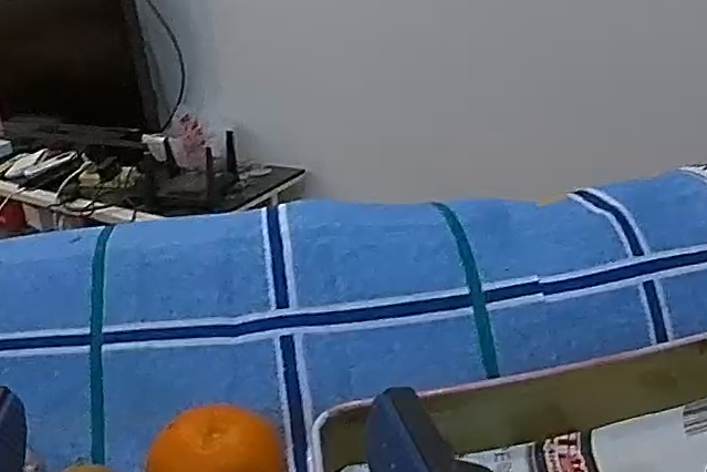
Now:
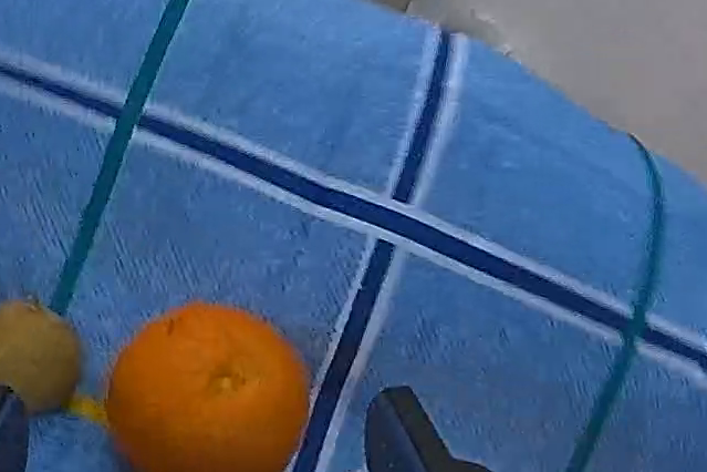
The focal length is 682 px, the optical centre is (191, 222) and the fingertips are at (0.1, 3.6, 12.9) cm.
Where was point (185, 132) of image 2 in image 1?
[134, 332]
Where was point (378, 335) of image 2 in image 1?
[311, 392]
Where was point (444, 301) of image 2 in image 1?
[342, 352]
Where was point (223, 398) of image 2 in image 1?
[218, 442]
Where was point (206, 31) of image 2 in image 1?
[122, 270]
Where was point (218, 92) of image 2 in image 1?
[145, 301]
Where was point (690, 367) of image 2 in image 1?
[533, 297]
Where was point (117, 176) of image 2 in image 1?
[103, 377]
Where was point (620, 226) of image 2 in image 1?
[432, 249]
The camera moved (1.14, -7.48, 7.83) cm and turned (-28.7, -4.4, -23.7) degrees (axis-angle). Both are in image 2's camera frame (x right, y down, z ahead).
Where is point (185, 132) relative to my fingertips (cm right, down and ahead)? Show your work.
Same point in image 1: (134, 332)
Lens distortion: small
With the camera's turn undone = (134, 332) rotated by (28.7, 4.4, 23.7) degrees = (217, -33)
Parallax in y = -33 − 132 = -165 px
Pixels from centre = -33 − 222 = -255 px
Depth = (focal length × move down − pixels from centre × move ahead) ÷ parallax = (682 × (-7.48) − (-255) × 7.83) ÷ (-165) = (-5101.36 − (-1996.65)) ÷ (-165) = -3104.71 ÷ (-165) = 18.8 cm
Right of the camera = (x − centre x) × depth ÷ focal length = (185 − 191) × 18.8 ÷ 682 = -0.2 cm
Down from the camera = (y − centre y) × depth ÷ focal length = (132 − 222) × 18.8 ÷ 682 = -2.5 cm
Offset = (right, down, depth) − fingertips = (-0.2, -2.5, 18.8) − (0.1, 3.6, 12.9) = (-0.3, -6.1, 5.9) cm
If I closed now, would that point be between the fingertips? no
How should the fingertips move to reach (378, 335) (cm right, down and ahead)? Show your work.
Same point in image 1: (311, 392)
Lens distortion: small
With the camera's turn undone = (311, 392) rotated by (28.7, 4.4, 23.7) degrees = (355, 99)
Parallax in y = 99 − 335 = -236 px
Pixels from centre = 99 − 222 = -123 px
Depth = (focal length × move down − pixels from centre × move ahead) ÷ parallax = (682 × (-7.48) − (-123) × 7.83) ÷ (-236) = (-5101.36 − (-963.09)) ÷ (-236) = -4138.27 ÷ (-236) = 17.5 cm
Right of the camera ≈ 5.0 cm
Down from the camera ≈ 3.0 cm
Offset = (right, down, depth) − fingertips = (5.0, 3.0, 17.5) − (0.1, 3.6, 12.9) = (4.9, -0.6, 4.6) cm
If I closed now, would that point be between the fingertips? no
